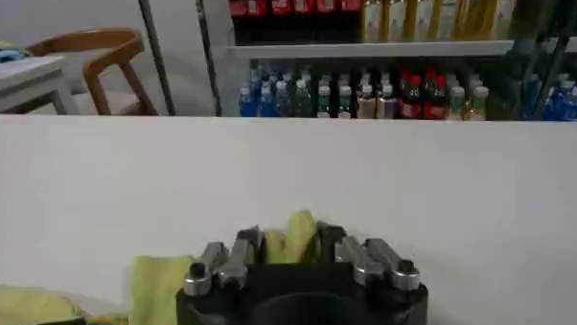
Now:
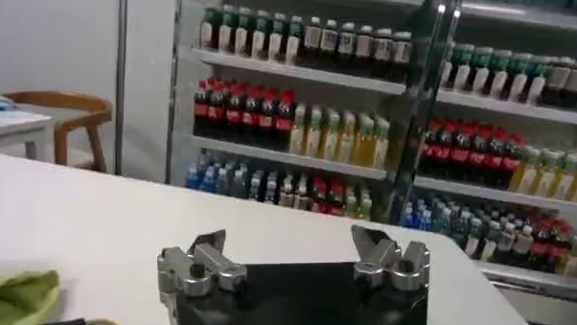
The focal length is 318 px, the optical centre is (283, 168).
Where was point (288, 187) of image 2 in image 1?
[368, 90]
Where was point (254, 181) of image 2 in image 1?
[322, 90]
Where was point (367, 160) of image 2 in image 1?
[482, 29]
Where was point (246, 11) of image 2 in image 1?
out of view
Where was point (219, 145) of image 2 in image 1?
[271, 51]
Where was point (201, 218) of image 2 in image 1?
[264, 167]
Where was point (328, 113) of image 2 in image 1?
out of view
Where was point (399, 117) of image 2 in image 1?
out of view
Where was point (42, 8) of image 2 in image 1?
out of view
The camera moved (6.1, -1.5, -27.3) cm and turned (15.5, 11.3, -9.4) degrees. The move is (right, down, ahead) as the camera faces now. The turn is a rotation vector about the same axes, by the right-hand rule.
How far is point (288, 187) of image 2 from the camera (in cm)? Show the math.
In image 1: (368, 90)
Lens distortion: small
Corrected for the turn = (368, 90) rotated by (-15.5, -11.3, 9.4) degrees = (306, 188)
Parallax in x = 306 - 288 = 18 px
Pixels from centre = 306 - 283 = 23 px
Depth = (focal length × move right - pixels from centre × move ahead) / parallax = (318 × 6.1 - 23 × (-27.3)) / 18 = (1939.8 - (-627.9)) / 18 = 2567.7 / 18 = 142.6 cm
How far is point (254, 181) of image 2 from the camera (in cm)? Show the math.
In image 1: (322, 90)
Lens distortion: small
Corrected for the turn = (322, 90) rotated by (-15.5, -11.3, 9.4) degrees = (264, 180)
Parallax in x = 264 - 254 = 10 px
Pixels from centre = 264 - 283 = -19 px
Depth = (focal length × move right - pixels from centre × move ahead) / parallax = (318 × 6.1 - (-19) × (-27.3)) / 10 = (1939.8 - 518.7) / 10 = 1421.1 / 10 = 142.1 cm
